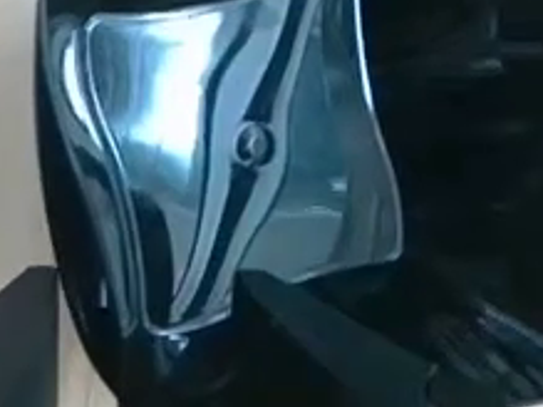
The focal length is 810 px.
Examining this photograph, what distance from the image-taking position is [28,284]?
0.095 m

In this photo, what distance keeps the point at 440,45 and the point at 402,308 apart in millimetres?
39

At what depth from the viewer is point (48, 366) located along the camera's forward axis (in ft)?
0.284

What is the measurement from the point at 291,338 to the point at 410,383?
1.4 centimetres

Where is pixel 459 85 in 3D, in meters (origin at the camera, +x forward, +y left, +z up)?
(0.125, -0.026, 0.017)

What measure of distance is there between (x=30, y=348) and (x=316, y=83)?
6.2 centimetres

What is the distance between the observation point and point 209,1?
114 millimetres

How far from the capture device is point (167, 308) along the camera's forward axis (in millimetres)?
108

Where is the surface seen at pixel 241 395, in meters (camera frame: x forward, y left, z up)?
(0.104, 0.004, -0.024)

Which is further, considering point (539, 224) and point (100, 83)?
point (539, 224)

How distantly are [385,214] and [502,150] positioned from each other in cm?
1.8

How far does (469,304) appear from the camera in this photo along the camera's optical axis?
129mm

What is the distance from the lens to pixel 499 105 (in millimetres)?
125

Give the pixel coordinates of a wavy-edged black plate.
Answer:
(442, 85)

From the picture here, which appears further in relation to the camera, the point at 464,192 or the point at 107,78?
the point at 464,192

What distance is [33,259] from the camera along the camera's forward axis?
0.129m

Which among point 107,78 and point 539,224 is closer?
point 107,78

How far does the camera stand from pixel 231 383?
0.108 metres
